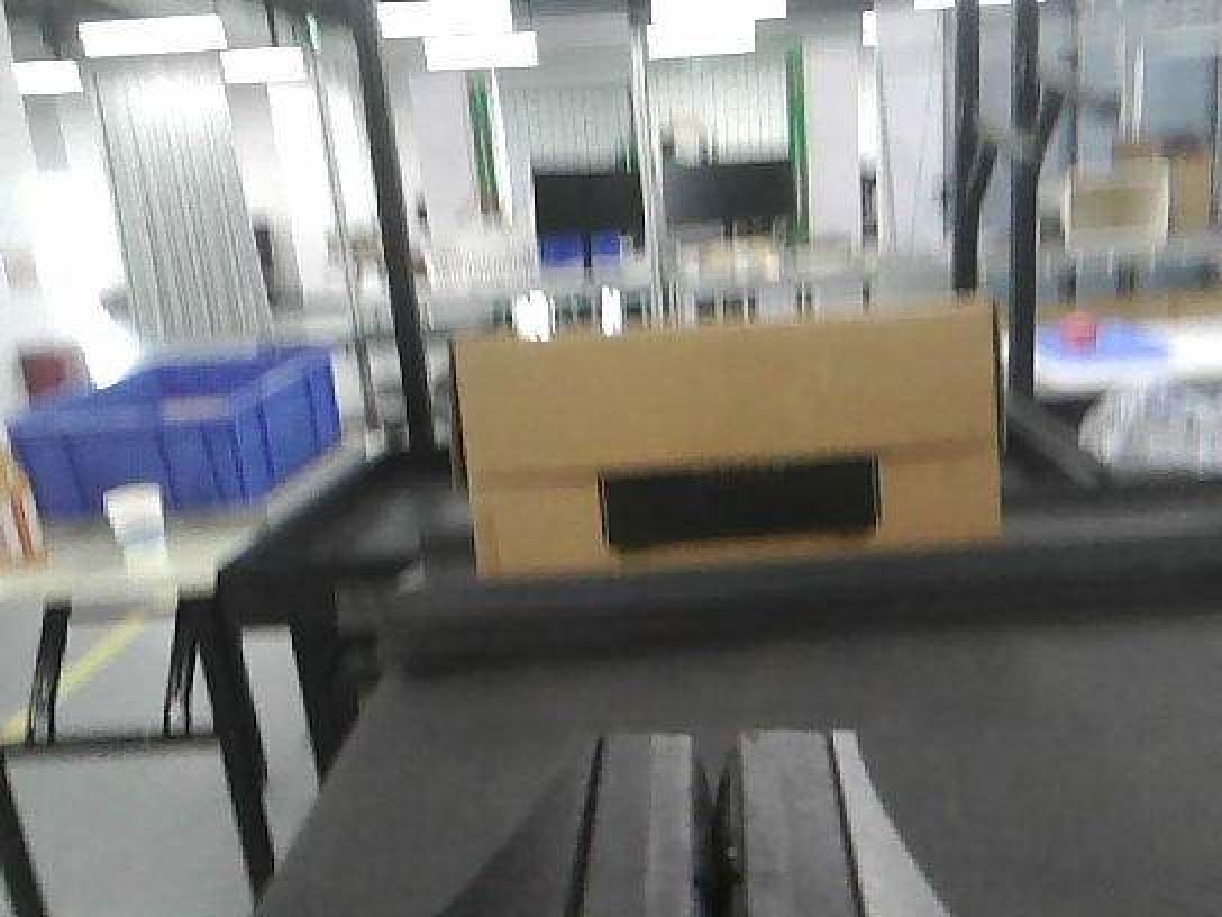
**Question:** If the robot picked up the cardboard box @ (x=870, y=410), which horizontal direction would it need to carry it to reach the blue bin @ (x=221, y=428)?
**Answer:** left

**Question:** which way does the cardboard box @ (x=870, y=410) need to move to get to the white cup @ (x=131, y=506)? left or right?
**Answer:** left

**Question:** Using the white cup @ (x=131, y=506) as the baseline, is the cardboard box @ (x=870, y=410) closer to the camera or farther from it?
**Answer:** closer

**Question:** Is the cardboard box @ (x=870, y=410) closer to the camera than the blue bin @ (x=221, y=428)? Answer closer if so, farther if not.
**Answer:** closer

**Question:** Is the cardboard box @ (x=870, y=410) too wide for the jaws at an opening of 4 inches? True or false?
**Answer:** true

